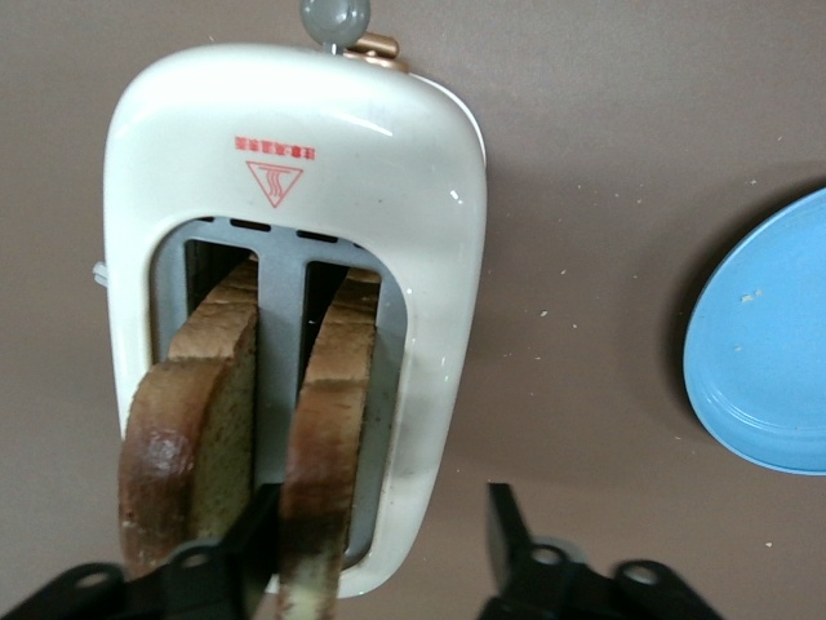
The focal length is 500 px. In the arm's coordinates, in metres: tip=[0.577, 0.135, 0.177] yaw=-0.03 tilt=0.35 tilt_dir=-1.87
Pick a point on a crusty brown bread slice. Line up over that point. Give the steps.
Crusty brown bread slice: at (334, 426)
Going straight down, the gripper lands at: (395, 455)
Error right in the image ≈ -0.010 m
Error up in the image ≈ 0.041 m
Image right, in the arm's axes = (cos(yaw), sin(yaw)) = (cos(-0.03), sin(-0.03)) = (1.000, -0.030)
Image up, in the arm's axes = (-sin(yaw), cos(yaw)) = (0.030, 1.000)
Move = error right × image right + error up × image up = -0.010 × (1.000, -0.030) + 0.041 × (0.030, 1.000) = (-0.009, 0.041) m
Goal = tip + move = (0.577, 0.135) + (-0.009, 0.041) = (0.568, 0.176) m
Length of the move = √((-0.009)² + 0.041²) = 0.042 m
Lined up before the move (within 0.02 m)? 0.042 ≥ 0.02, so no
